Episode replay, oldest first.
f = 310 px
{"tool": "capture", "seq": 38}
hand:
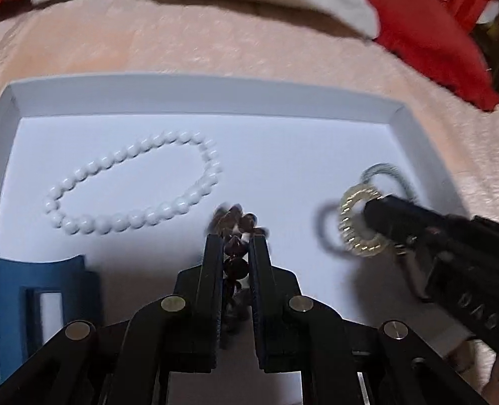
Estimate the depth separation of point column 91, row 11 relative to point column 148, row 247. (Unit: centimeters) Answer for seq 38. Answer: 8.1cm
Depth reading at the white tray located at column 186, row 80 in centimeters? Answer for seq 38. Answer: 19.4cm
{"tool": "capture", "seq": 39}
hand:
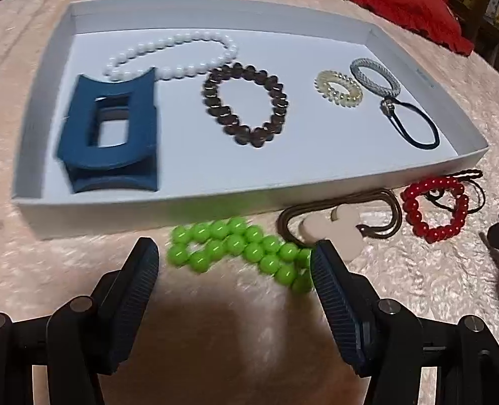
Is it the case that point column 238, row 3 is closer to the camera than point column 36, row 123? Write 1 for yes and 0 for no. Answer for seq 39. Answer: 0
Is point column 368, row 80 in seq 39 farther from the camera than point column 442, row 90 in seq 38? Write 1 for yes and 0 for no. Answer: 0
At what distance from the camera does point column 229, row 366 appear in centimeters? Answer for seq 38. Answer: 14.2cm
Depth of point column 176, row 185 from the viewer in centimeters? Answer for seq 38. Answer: 18.5cm
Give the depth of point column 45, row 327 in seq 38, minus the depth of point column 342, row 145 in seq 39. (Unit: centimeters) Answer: -8.3cm
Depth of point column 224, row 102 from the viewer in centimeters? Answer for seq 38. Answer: 21.7cm
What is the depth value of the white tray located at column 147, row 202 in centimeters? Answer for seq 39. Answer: 11.8cm
